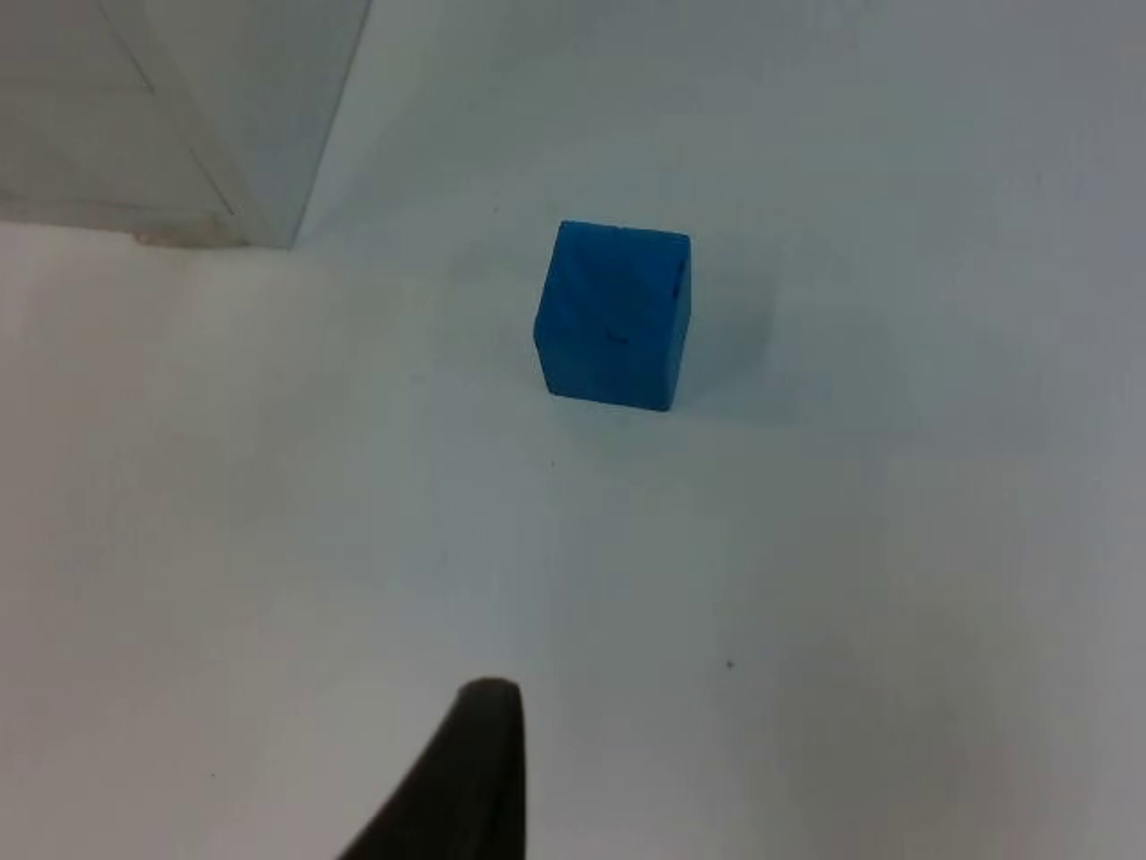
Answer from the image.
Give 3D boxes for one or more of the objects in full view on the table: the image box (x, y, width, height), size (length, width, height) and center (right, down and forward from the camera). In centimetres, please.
blue cube: [534, 222, 157, 188], [5.1, 4.9, 5.5], [1.8, -3.9, 41.3] cm

